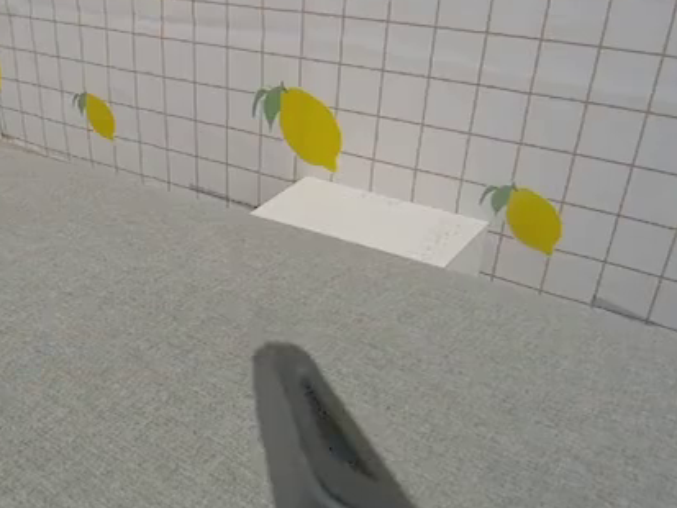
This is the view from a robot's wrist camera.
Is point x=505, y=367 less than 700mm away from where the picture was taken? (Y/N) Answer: Y
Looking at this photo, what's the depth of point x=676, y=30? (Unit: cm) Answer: 79.0cm
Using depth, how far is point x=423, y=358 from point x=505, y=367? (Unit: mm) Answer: 28mm
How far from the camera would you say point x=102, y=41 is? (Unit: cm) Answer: 108.3cm
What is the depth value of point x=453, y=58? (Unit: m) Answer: 0.883m
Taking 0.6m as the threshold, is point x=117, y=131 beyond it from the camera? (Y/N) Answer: Y
